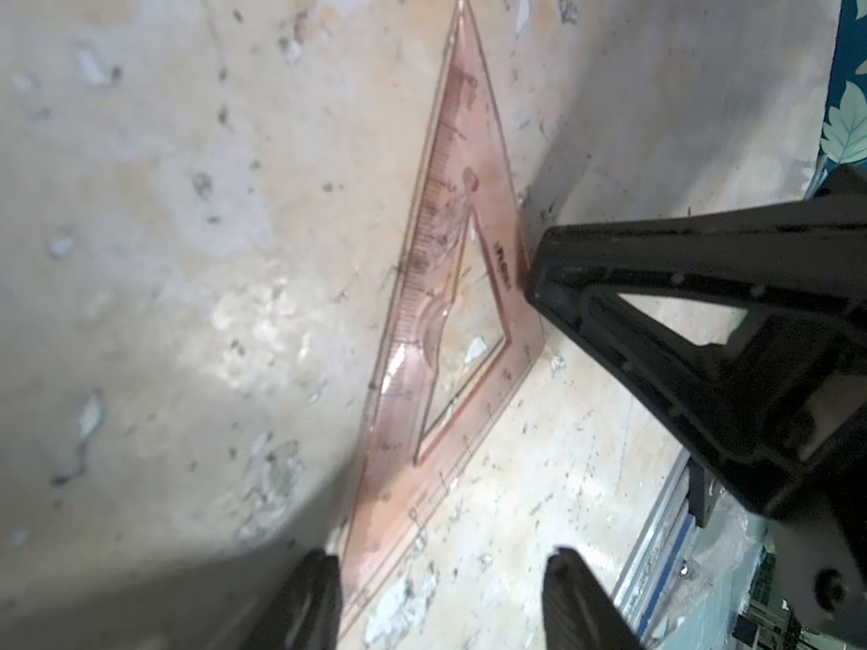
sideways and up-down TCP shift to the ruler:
right: 4 mm, then up: 21 mm
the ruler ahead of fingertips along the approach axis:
35 mm
